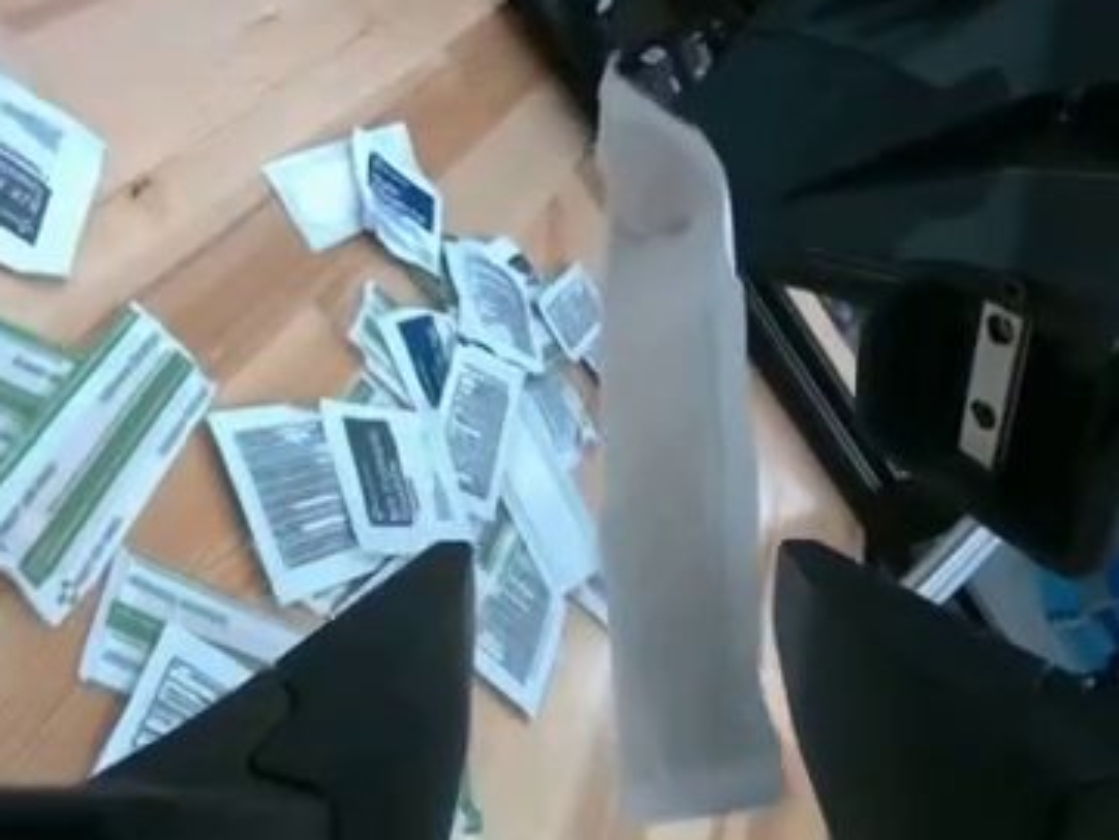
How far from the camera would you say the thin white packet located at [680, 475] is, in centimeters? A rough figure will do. Approximately 11cm.
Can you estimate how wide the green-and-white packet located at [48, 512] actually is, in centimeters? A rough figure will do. 3cm wide.
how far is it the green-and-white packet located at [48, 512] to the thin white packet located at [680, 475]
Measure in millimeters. 179mm or so.
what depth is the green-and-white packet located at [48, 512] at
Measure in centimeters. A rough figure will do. About 23cm.
